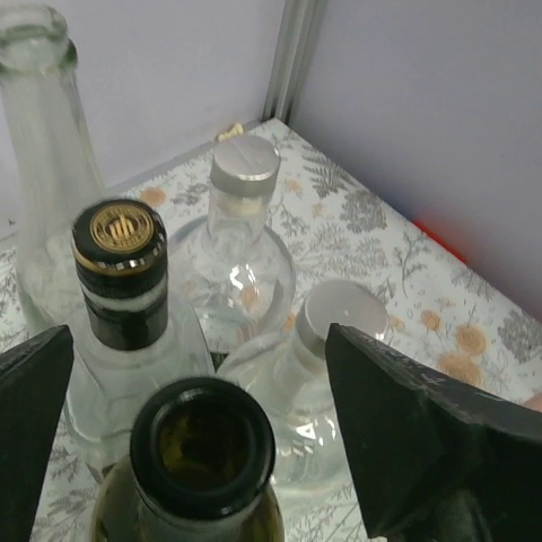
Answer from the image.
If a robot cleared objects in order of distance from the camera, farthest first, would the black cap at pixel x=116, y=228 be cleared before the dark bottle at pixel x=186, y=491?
yes
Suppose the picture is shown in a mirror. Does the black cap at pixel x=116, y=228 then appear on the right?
yes
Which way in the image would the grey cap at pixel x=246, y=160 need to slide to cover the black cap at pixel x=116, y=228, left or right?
left
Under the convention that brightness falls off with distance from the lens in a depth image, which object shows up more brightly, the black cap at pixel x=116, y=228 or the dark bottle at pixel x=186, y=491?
the dark bottle
